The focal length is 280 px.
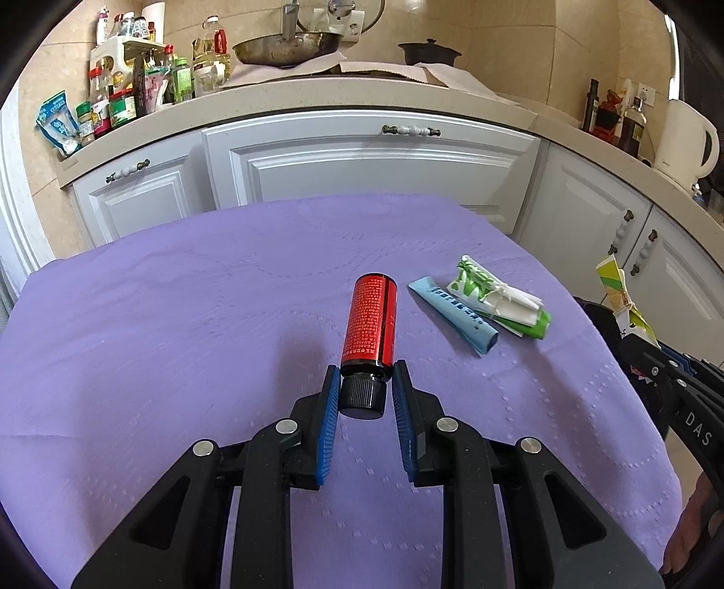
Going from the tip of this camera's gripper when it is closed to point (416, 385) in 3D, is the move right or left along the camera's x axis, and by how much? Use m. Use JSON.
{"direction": "right", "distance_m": 0.031}

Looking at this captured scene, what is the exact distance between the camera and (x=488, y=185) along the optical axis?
0.60 m

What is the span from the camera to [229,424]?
0.446ft

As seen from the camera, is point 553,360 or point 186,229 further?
point 186,229

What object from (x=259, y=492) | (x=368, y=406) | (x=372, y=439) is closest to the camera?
(x=259, y=492)

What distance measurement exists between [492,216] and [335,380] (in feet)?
2.39

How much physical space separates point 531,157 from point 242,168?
688mm

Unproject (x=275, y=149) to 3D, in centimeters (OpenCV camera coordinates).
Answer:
(-16.4, -28.2, 43.2)

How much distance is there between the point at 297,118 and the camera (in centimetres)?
39.9

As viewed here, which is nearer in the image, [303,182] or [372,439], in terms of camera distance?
[372,439]

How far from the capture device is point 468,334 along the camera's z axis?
0.591ft

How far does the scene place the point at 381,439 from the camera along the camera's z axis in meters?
0.14

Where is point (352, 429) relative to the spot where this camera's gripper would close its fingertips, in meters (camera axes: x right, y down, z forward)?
(-0.007, 0.033, 0.010)

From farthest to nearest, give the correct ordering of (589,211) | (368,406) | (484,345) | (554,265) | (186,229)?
(554,265)
(589,211)
(186,229)
(484,345)
(368,406)

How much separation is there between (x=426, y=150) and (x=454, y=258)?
37.0 cm

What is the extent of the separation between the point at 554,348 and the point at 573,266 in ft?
1.84

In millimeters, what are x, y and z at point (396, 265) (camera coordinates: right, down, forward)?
(27, -35, 247)

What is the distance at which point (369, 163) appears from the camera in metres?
0.50

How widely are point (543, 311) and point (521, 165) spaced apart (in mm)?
588

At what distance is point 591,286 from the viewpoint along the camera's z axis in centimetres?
52.0

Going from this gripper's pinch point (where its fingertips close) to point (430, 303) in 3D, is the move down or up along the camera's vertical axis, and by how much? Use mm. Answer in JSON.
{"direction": "up", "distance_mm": 36}

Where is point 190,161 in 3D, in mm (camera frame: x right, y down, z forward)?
(-347, -285, 417)

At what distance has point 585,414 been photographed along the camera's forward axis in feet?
0.46

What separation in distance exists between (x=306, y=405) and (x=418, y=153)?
0.56 metres

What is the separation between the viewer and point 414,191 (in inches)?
22.39

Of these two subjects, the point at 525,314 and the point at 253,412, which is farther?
the point at 525,314

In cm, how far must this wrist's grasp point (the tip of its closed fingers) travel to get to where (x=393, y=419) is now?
3.7
